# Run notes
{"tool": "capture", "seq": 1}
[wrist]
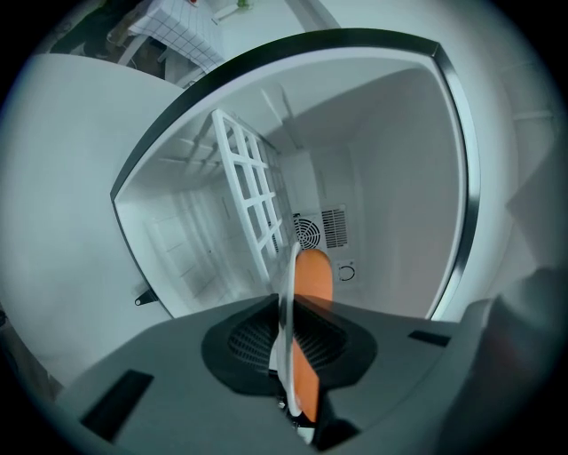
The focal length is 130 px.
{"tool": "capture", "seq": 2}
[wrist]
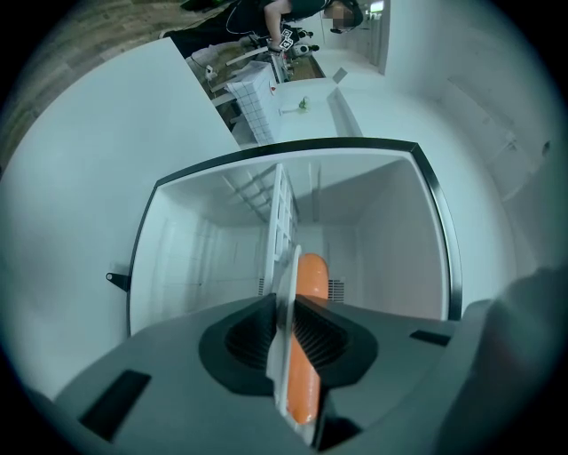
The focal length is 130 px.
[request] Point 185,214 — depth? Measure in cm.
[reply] 26.9
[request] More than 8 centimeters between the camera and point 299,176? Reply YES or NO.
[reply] YES
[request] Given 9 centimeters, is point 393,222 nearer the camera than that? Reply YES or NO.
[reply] NO
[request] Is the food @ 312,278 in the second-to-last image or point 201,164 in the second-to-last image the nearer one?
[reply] food @ 312,278 in the second-to-last image
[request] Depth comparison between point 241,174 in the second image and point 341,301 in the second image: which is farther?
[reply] point 341,301 in the second image
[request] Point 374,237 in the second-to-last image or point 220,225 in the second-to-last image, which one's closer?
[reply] point 374,237 in the second-to-last image
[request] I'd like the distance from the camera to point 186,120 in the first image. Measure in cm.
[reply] 6.9
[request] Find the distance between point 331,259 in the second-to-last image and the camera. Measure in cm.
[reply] 31.1
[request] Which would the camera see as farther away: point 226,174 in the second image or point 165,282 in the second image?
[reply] point 165,282 in the second image
